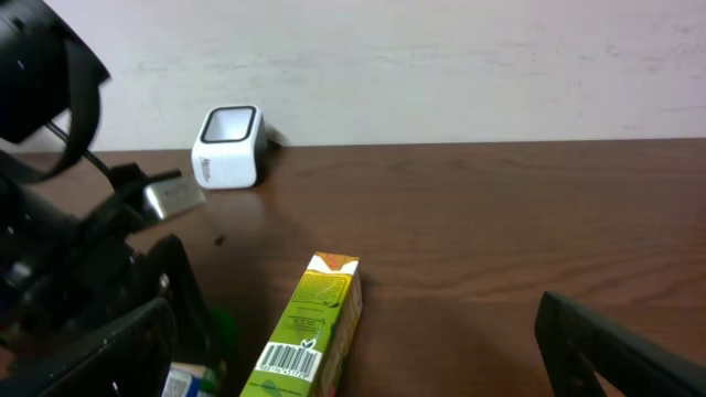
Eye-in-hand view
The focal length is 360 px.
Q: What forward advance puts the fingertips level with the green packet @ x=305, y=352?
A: Projected onto the approach axis, the distance from the fingertips to the green packet @ x=305, y=352 comes to 0.080 m.
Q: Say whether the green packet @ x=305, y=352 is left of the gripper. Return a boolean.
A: True
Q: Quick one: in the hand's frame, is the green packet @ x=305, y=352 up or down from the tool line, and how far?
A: The TCP, moving up or down in the end effector's frame to center on the green packet @ x=305, y=352, needs to go 0.098 m down.
